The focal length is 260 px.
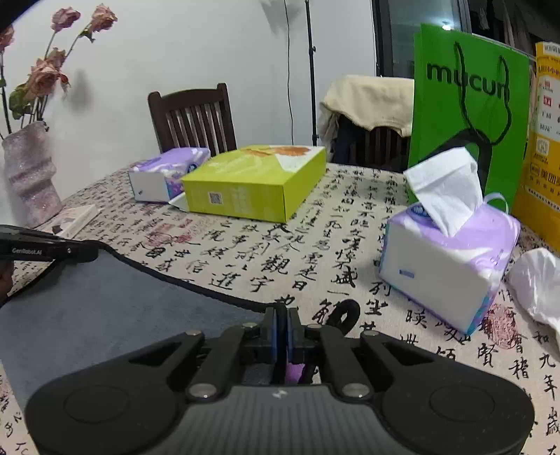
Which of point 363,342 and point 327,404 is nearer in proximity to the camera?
point 327,404

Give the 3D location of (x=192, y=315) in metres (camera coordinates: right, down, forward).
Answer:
(-0.071, 0.051, 0.195)

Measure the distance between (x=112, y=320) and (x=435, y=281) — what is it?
268 millimetres

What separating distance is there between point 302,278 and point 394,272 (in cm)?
8.3

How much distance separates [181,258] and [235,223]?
0.087 m

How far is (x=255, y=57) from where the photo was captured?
1.170 metres

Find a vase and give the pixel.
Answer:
(32, 175)

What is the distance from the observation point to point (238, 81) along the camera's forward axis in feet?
3.675

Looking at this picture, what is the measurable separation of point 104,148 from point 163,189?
51.6 cm

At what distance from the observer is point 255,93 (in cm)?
125.7

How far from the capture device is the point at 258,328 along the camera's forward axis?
100mm

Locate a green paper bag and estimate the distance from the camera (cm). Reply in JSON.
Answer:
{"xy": [469, 105], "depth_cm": 23.2}

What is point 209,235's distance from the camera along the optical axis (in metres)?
0.313

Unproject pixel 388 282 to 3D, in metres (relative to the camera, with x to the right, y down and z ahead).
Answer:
(0.096, 0.028, 0.219)

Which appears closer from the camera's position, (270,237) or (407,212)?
(407,212)

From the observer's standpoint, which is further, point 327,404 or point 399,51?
point 399,51

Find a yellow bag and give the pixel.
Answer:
(546,140)

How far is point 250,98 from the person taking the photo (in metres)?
1.238

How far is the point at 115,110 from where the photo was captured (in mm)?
637

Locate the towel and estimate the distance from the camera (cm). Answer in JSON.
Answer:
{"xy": [105, 308], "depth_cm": 19.9}

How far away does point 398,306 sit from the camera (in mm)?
198
